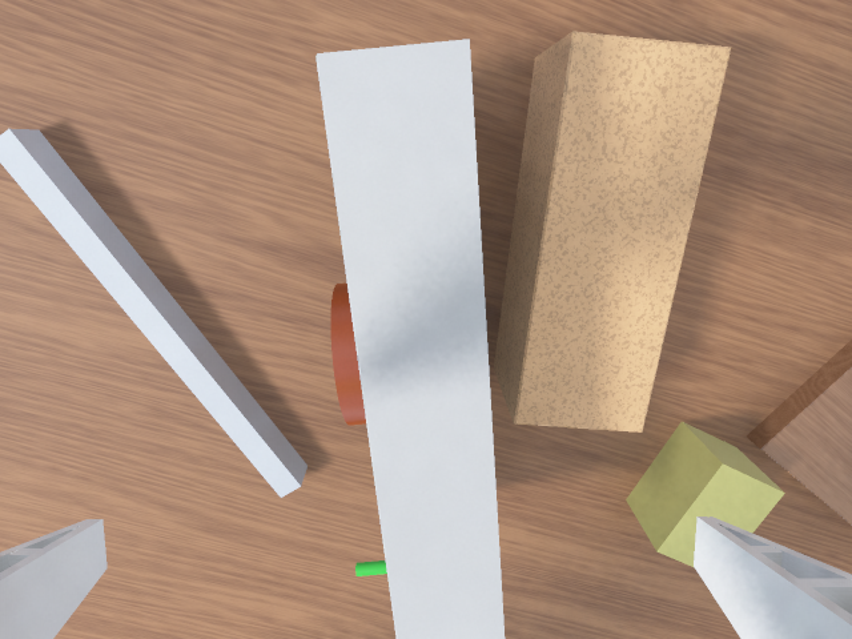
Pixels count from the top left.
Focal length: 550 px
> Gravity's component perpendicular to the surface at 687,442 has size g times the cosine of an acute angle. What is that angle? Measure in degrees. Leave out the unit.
90
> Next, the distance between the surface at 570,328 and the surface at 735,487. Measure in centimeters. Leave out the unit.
12.2
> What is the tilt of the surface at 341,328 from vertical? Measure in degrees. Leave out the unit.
50
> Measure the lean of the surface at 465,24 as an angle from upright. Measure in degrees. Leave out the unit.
90
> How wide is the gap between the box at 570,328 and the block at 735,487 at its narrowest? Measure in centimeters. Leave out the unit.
5.3
